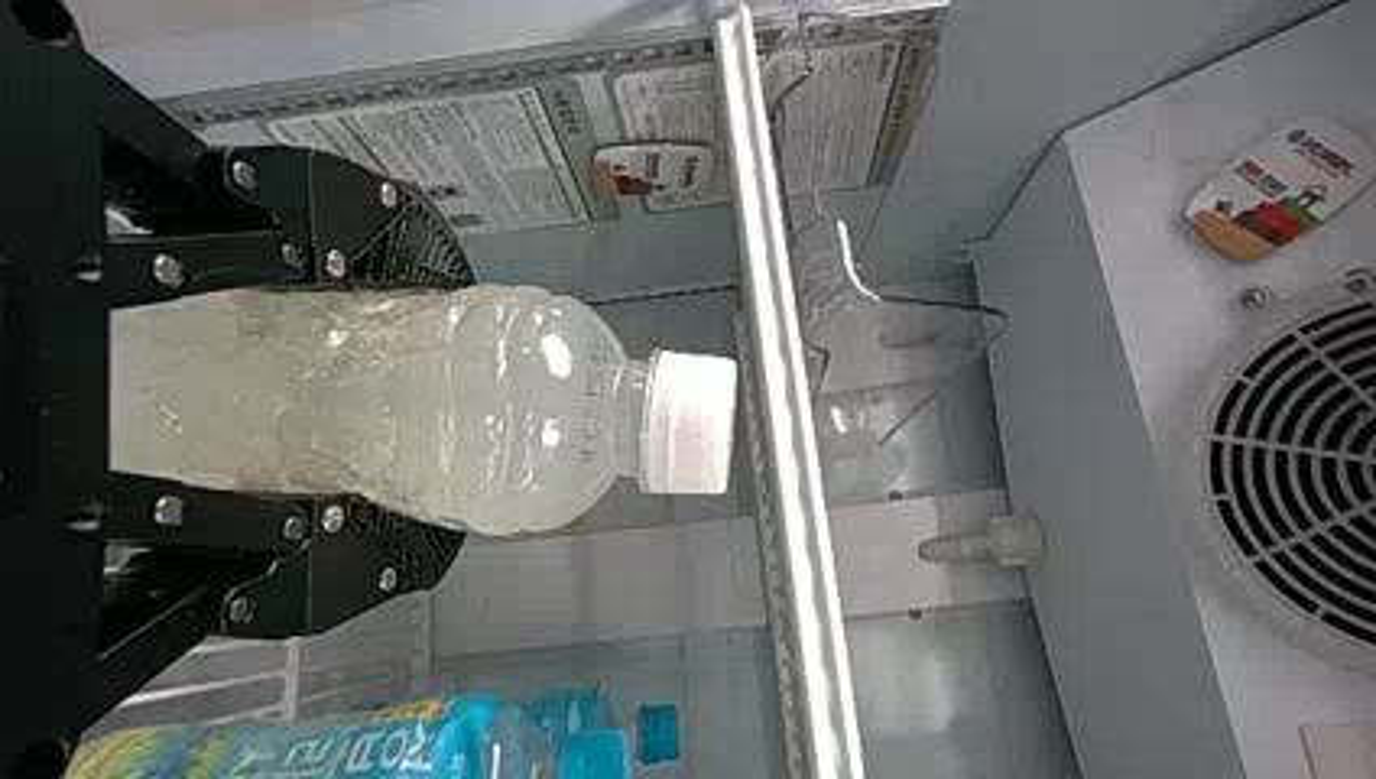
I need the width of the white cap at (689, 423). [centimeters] The white cap at (689, 423) is approximately 2 cm in width.
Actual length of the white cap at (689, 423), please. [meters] Measured along its longest side, the white cap at (689, 423) is about 0.03 m.
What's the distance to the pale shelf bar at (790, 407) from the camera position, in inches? The pale shelf bar at (790, 407) appears at a camera distance of 9 in.
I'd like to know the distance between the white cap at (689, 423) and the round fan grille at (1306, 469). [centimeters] distance from the white cap at (689, 423) to the round fan grille at (1306, 469) is roughly 32 cm
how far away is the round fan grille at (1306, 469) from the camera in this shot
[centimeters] From the viewpoint of this photo, the round fan grille at (1306, 469) is 31 cm away.
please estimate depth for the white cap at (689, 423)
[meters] The white cap at (689, 423) has a depth from the camera of 0.14 m.
